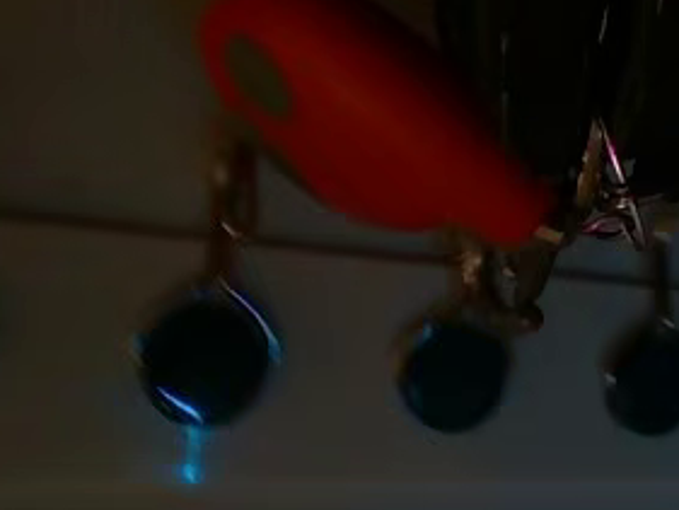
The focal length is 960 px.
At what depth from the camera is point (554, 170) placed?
0.294ft

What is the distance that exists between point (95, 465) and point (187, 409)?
0.015 m

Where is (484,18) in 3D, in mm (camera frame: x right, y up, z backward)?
(11, 19, -75)

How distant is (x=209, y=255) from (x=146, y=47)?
0.096ft

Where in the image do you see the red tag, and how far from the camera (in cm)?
(361,107), 9.3 cm

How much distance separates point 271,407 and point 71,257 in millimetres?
35

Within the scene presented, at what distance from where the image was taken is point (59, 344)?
0.445ft

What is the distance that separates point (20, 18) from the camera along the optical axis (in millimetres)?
129

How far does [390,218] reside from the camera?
11.5 cm

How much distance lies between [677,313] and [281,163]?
77mm

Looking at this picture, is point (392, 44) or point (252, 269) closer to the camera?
point (392, 44)

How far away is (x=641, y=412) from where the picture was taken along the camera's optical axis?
0.158 metres

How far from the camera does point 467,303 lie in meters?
0.150

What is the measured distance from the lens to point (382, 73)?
92 millimetres

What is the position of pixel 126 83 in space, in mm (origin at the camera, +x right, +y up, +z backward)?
(-28, 23, -133)

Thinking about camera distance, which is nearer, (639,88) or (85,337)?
(639,88)

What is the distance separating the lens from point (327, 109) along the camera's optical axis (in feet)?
0.317

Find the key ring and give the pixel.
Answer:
(515, 276)
